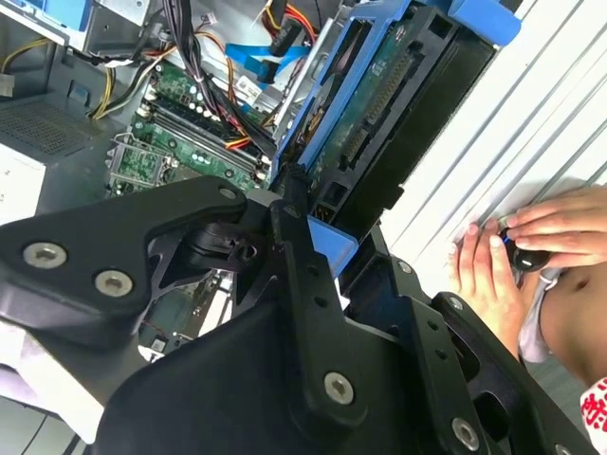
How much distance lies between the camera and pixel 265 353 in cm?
7.2

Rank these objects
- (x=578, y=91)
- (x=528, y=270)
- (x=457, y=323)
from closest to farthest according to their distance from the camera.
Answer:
(x=457, y=323) → (x=578, y=91) → (x=528, y=270)

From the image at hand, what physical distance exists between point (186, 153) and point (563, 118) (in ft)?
1.457

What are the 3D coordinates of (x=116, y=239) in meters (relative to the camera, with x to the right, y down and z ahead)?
(-0.037, 0.003, 0.074)

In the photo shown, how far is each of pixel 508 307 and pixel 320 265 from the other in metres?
0.458

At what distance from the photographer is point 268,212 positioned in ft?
0.374

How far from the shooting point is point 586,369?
668 mm

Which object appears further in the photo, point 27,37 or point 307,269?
point 27,37

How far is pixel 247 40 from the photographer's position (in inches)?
16.12

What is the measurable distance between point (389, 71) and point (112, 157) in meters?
0.408

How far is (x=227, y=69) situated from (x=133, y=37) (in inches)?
4.32

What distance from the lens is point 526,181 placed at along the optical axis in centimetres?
46.6

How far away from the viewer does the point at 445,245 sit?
51.2 centimetres

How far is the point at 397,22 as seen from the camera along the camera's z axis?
0.369 feet

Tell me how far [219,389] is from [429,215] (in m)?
0.470

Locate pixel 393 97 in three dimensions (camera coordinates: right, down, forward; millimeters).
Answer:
(26, -37, 108)

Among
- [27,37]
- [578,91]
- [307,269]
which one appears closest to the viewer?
[307,269]

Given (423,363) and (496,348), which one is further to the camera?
(496,348)

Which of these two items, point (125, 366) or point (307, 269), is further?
point (307, 269)

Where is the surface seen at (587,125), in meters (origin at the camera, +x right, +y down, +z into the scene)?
(0.333, -0.117, 0.433)

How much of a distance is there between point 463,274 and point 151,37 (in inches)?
17.95

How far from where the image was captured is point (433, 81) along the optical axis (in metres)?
0.103

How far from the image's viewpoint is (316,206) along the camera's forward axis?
12.7 centimetres
